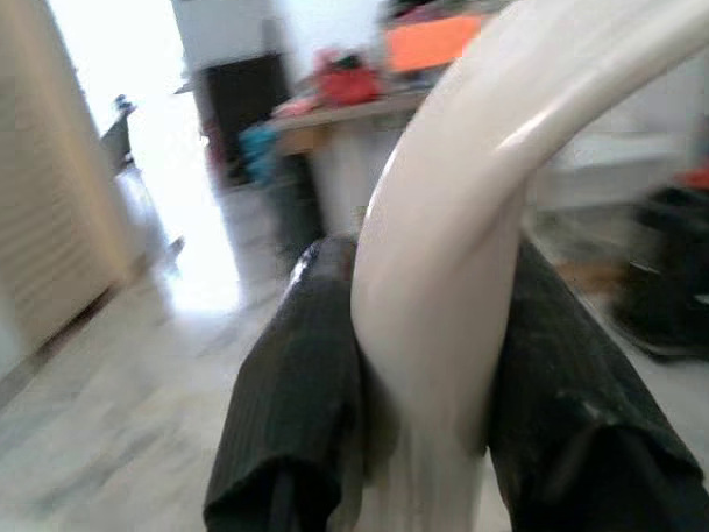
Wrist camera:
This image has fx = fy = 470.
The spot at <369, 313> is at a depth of 6 cm.
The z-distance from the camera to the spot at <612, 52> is 7 cm.
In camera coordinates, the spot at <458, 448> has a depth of 7 cm.
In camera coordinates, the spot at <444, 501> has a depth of 8 cm.
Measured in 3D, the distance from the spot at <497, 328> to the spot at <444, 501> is 3 cm.
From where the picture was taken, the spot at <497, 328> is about 6 cm away.
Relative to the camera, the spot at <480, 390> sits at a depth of 7 cm.
